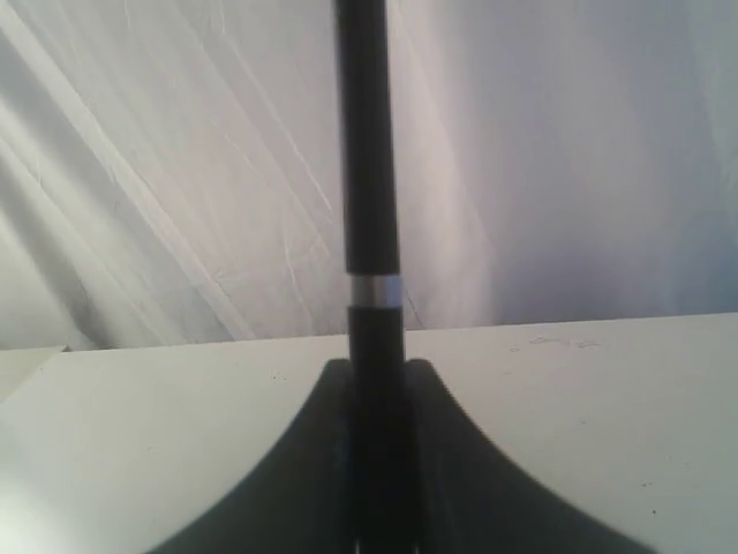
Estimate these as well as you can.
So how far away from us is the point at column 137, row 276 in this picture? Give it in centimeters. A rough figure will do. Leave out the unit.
109
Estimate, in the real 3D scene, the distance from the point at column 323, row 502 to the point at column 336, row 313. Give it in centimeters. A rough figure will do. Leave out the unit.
84
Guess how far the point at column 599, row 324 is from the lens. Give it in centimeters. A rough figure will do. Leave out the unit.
60
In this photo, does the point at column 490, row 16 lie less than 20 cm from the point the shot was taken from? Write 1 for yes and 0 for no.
0
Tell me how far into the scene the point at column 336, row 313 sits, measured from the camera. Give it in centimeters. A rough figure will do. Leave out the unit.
91
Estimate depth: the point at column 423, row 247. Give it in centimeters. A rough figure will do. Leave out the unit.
74
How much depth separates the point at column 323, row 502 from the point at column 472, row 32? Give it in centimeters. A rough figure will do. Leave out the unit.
48
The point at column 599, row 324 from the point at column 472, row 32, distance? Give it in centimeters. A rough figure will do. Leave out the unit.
32
